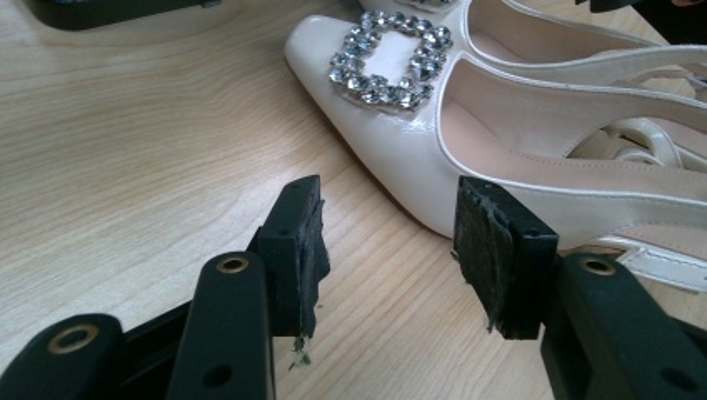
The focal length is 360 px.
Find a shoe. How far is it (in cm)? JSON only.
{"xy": [494, 127], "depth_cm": 18.4}
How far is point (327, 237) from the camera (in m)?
0.149
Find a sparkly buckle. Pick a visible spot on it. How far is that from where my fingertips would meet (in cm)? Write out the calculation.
Where the fingertips would meet: at (385, 206), depth ≈ 11.2 cm
Sparkly buckle: at (369, 90), depth ≈ 13.9 cm
Forward = object depth - fingertip depth = 13.9 - 11.2 = 2.7 cm
Right of the fingertips ≈ -0.4 cm
Down from the fingertips ≈ -4.4 cm
Distance = √(forward² + right² + down²) = √(2.7² + (-0.4)² + (-4.4)²) = 5.2 cm
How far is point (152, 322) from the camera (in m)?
0.067
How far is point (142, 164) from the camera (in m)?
0.134
